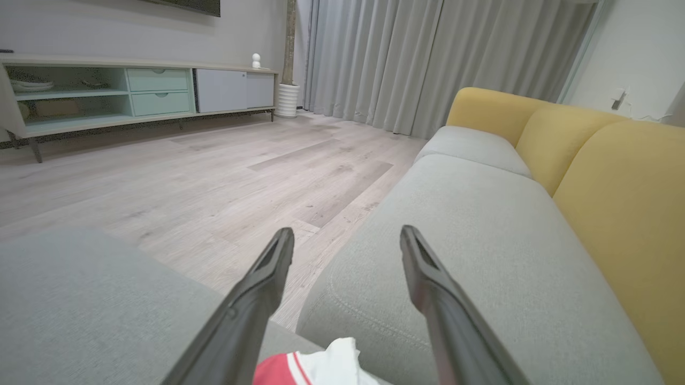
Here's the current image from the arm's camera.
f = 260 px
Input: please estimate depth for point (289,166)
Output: 177.3 centimeters.
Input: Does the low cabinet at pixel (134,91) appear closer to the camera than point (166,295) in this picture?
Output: No.
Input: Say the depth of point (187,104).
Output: 191.1 centimeters.
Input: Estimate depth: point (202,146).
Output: 186.6 centimeters.
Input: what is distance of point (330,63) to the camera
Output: 336.0 centimeters.
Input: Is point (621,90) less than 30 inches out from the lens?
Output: No.
